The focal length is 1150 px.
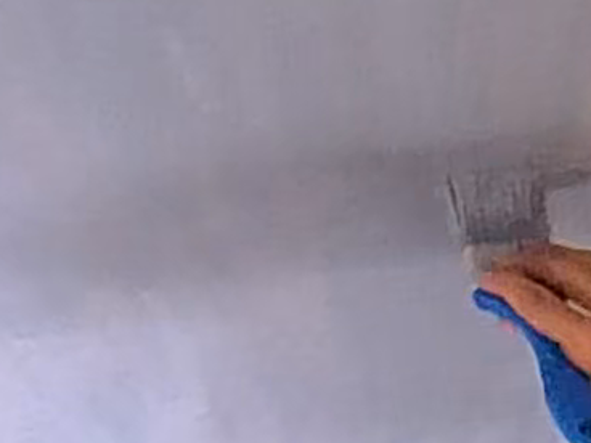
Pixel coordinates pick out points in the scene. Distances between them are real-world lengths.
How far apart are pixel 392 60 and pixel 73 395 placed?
1.188ft

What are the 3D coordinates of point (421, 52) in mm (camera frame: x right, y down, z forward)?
(55, -74, 501)

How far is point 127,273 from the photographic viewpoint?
630mm

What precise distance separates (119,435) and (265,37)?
448mm

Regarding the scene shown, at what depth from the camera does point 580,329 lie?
52.0 centimetres

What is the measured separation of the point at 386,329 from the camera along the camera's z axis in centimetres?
77.8

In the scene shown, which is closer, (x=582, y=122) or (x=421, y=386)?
(x=582, y=122)

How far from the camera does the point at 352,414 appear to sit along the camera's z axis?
2.944ft

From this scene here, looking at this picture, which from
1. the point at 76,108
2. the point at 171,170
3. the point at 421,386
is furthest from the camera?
the point at 421,386

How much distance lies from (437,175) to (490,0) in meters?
0.143

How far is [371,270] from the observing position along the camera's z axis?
68.6cm

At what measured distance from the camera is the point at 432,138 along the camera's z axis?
569 millimetres

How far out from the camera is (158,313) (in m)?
0.674

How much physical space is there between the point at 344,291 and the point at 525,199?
0.142 m

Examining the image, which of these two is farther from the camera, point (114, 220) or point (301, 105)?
point (114, 220)

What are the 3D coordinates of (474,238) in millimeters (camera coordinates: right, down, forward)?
(97, 9, 617)

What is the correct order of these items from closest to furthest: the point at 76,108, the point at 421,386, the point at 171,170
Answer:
1. the point at 76,108
2. the point at 171,170
3. the point at 421,386

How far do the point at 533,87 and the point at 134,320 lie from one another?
0.273 metres

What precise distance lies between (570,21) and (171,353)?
1.139 ft

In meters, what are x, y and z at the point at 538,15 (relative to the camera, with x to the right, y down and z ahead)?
(0.105, -0.089, 0.487)

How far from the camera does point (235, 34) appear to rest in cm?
46.4

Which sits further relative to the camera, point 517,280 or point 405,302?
point 405,302

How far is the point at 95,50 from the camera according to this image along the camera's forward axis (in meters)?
0.452
